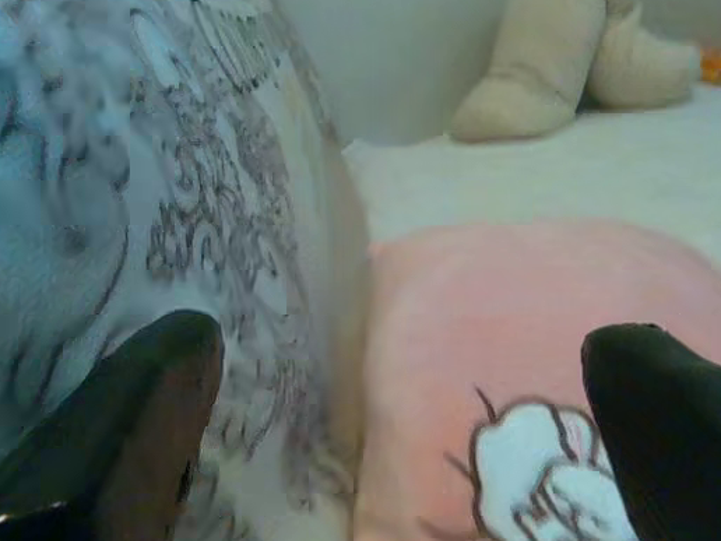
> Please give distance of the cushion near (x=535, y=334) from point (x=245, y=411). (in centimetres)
approx. 15.2 cm
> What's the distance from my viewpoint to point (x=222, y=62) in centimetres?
approx. 26.4 cm
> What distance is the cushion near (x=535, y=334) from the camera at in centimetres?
approx. 26.2 cm
